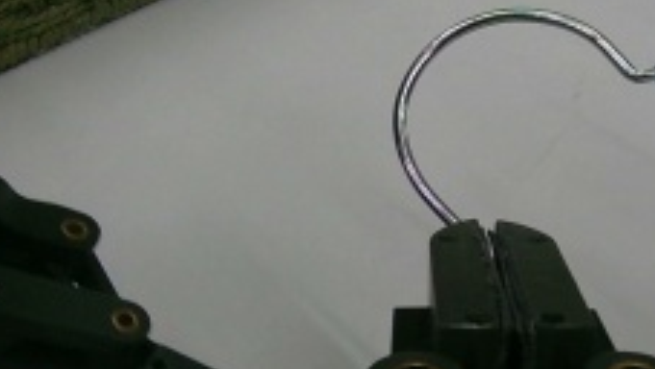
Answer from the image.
Q: Estimate how far from the lens point column 653, row 64 is. Answer in meters.
A: 0.230
Q: What's the difference between how far point column 569, row 211 is and how far point column 99, row 335 is from the camera? Answer in meters.
A: 0.091
Q: What is the depth value of point column 575, row 338? Answer in meters.
A: 0.070
Q: In this picture, how far from the camera is point column 235, row 232? Answer in meters.
A: 0.206
Q: How much distance separates the camera from point column 21, row 350? Answer in meters.
A: 0.099
Q: Tell me the distance between the camera and point column 313, row 145. Answer in meters.
A: 0.228
